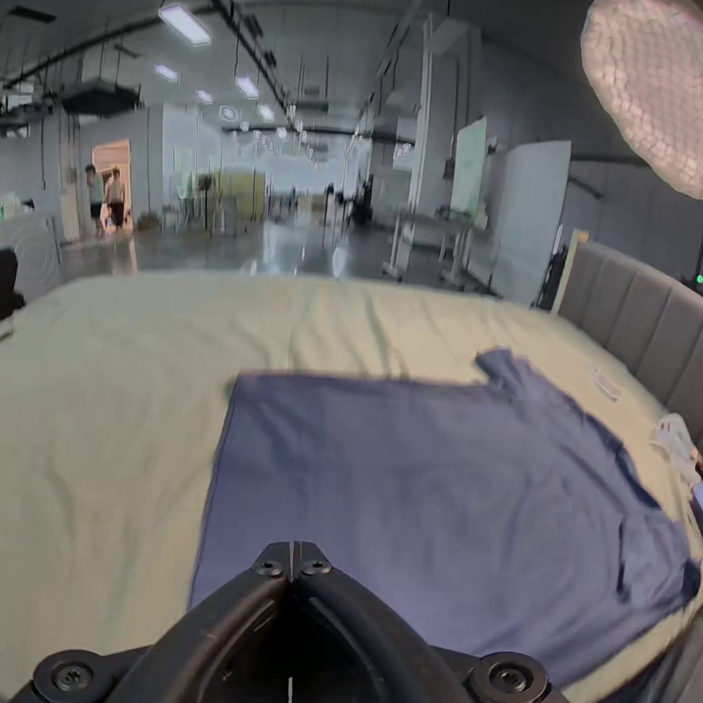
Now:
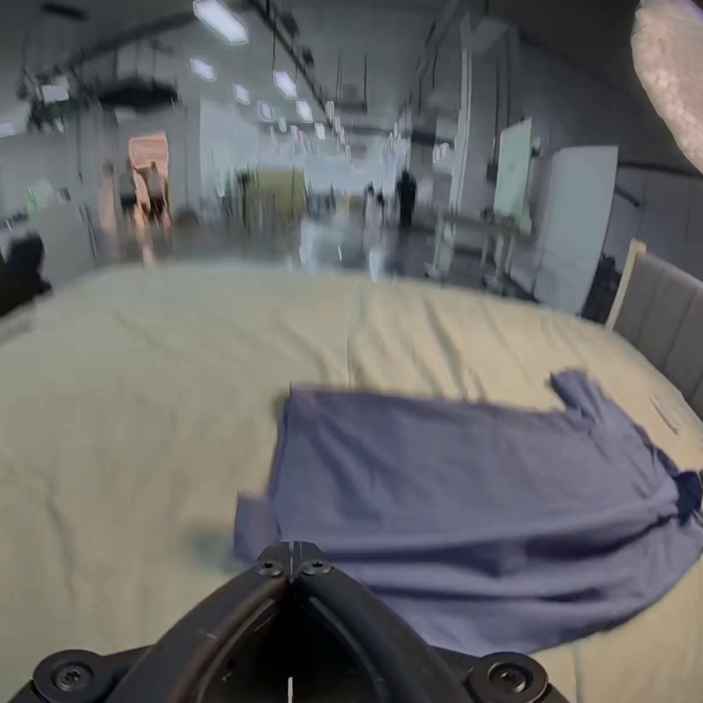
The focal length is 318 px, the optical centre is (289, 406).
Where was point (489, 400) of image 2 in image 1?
[410, 376]
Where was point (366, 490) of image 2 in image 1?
[296, 448]
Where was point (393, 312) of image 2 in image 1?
[334, 308]
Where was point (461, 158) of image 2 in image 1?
[420, 157]
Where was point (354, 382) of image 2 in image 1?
[292, 367]
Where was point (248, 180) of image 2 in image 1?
[210, 184]
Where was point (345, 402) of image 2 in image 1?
[283, 383]
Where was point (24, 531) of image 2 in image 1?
[27, 497]
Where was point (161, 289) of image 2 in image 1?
[129, 297]
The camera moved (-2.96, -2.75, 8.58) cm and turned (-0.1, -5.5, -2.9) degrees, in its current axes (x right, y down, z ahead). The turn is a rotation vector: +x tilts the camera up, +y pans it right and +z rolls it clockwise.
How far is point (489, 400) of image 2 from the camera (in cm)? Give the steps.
In image 1: (410, 376)
Lens distortion: too large to triangulate
Depth by eye ≈ 38.8 cm
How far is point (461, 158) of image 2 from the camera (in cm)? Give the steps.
In image 1: (420, 157)
Lens distortion: too large to triangulate
Depth by eye ≈ 375.2 cm
